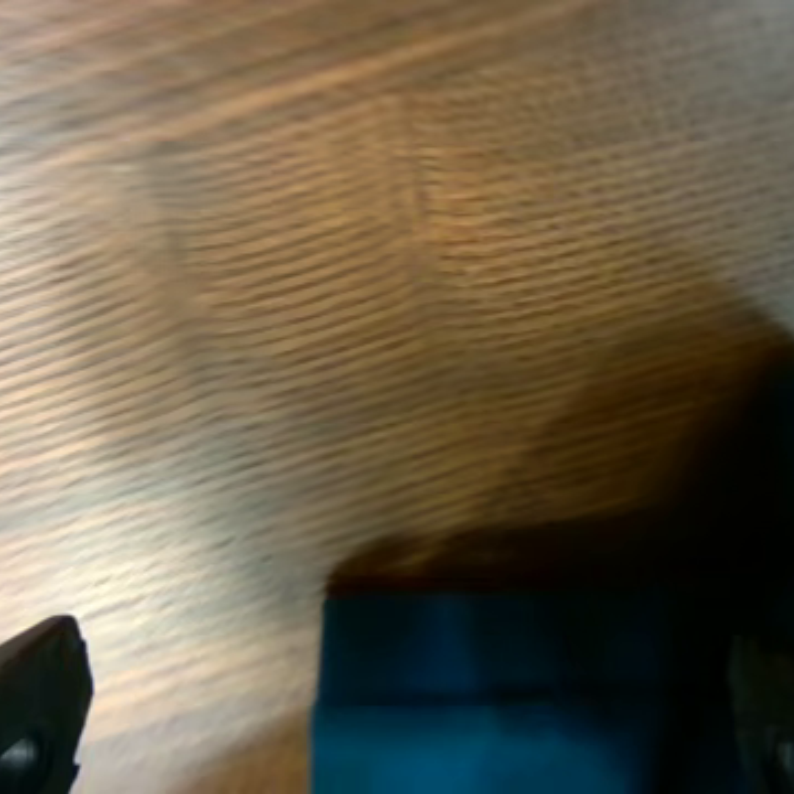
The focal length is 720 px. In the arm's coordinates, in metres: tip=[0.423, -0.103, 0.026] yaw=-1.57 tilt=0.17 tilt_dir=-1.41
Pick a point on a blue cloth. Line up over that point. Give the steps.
Blue cloth: pixel (497, 691)
Spot straight below the gripper: (374, 501)
Gap right in the picture ≈ 0.018 m
Gap up in the picture ≈ -0.025 m
Picture right, in the arm's axes = (cos(yaw), sin(yaw)) = (cos(-1.57), sin(-1.57)) = (0.001, -1.000)
Picture up, in the arm's axes = (-sin(yaw), cos(yaw)) = (1.000, 0.001)
Move = gap right × picture right + gap up × picture up = 0.018 × (0.001, -1.000) + (-0.025) × (1.000, 0.001) = (-0.025, -0.018) m
Goal = tip + move = (0.423, -0.103) + (-0.025, -0.018) = (0.398, -0.121) m
Distance to move = √((-0.025)² + (-0.018)²) = 0.031 m
Lined up to begin with (within 0.02 m)? 0.031 ≥ 0.02, so no
